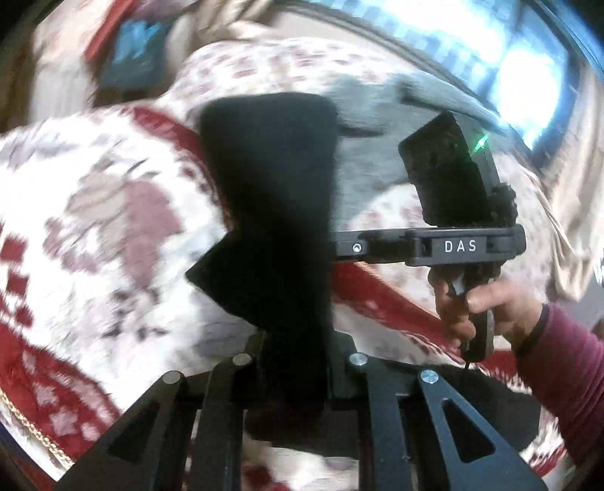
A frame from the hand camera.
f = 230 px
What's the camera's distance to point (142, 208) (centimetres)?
20.5 cm
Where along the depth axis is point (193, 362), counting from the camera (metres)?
0.179 m
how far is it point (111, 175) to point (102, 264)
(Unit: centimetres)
9.9 cm
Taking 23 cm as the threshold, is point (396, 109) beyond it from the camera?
Yes
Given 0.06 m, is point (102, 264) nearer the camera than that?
No
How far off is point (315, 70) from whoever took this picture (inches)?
15.8 in
